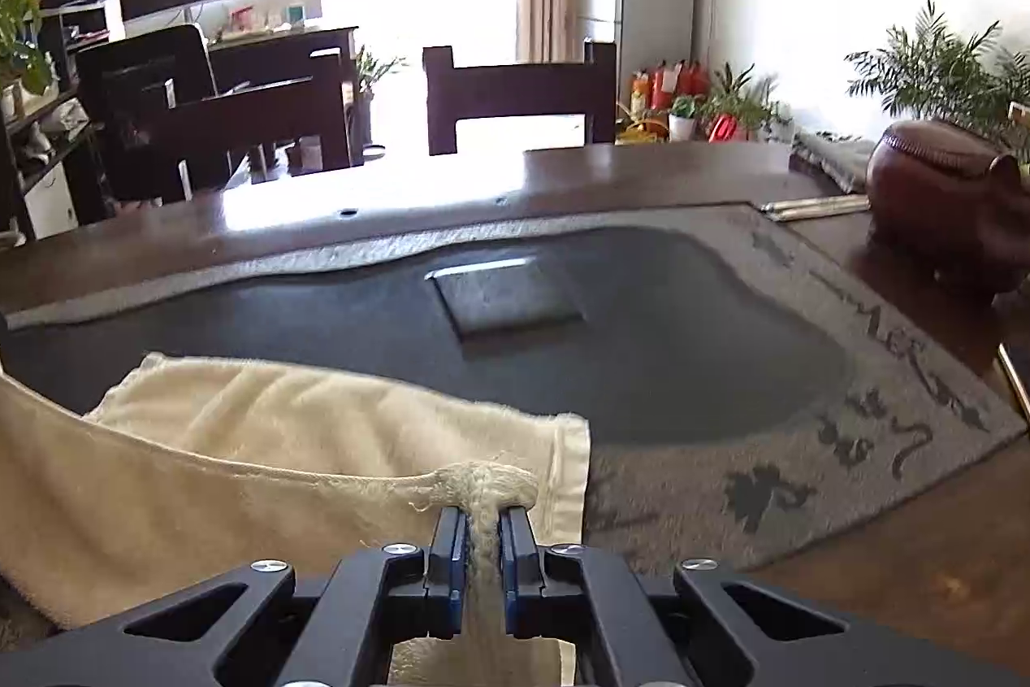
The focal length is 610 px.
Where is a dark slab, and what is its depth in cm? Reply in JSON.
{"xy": [507, 302], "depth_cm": 43.5}
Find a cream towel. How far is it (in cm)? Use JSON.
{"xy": [258, 447], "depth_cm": 31.1}
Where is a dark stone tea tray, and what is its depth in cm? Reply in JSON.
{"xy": [647, 352], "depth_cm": 38.6}
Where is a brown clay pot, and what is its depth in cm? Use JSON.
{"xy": [949, 195], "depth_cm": 41.9}
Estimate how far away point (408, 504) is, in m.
0.159
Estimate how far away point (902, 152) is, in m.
0.471
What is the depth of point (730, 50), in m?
2.917
